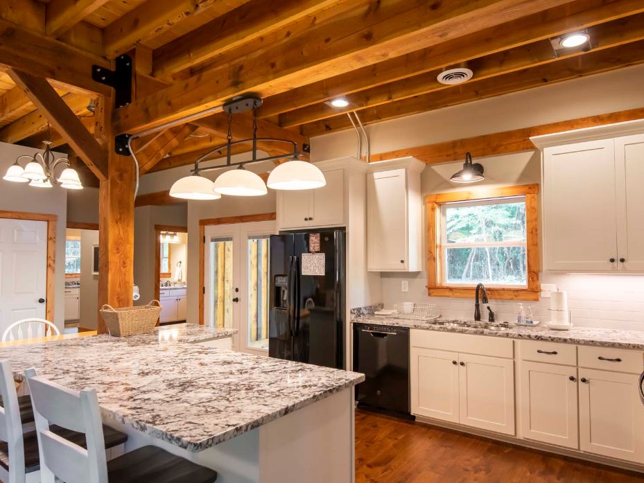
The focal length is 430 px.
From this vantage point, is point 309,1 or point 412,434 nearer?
point 309,1

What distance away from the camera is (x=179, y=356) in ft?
7.35

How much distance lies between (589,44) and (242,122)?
2.65m

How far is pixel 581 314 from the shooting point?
330cm

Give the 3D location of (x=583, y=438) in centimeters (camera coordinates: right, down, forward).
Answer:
(173, 131, 282)

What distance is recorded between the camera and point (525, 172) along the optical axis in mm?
3614

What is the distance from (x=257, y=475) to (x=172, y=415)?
34cm

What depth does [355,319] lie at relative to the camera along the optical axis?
3853 mm

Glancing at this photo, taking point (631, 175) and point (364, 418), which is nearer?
point (631, 175)

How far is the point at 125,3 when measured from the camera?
9.34 ft

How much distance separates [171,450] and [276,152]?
3.57 meters

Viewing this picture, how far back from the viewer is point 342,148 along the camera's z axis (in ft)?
15.3

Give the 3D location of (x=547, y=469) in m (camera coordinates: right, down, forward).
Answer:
(1.48, 1.49, 2.78)

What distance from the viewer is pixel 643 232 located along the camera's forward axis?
2810 millimetres

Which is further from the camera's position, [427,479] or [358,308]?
[358,308]

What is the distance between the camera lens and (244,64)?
2.58m

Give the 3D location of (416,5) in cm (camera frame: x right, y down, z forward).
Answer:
(43, -106, 197)

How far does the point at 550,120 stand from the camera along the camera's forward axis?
3502 millimetres

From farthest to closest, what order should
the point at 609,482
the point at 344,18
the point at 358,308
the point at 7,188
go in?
1. the point at 7,188
2. the point at 358,308
3. the point at 609,482
4. the point at 344,18

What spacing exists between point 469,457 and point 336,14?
3.10 m

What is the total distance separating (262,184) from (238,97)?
0.62 m

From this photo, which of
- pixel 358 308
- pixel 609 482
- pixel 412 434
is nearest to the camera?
pixel 609 482

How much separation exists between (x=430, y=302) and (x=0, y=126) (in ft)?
17.5
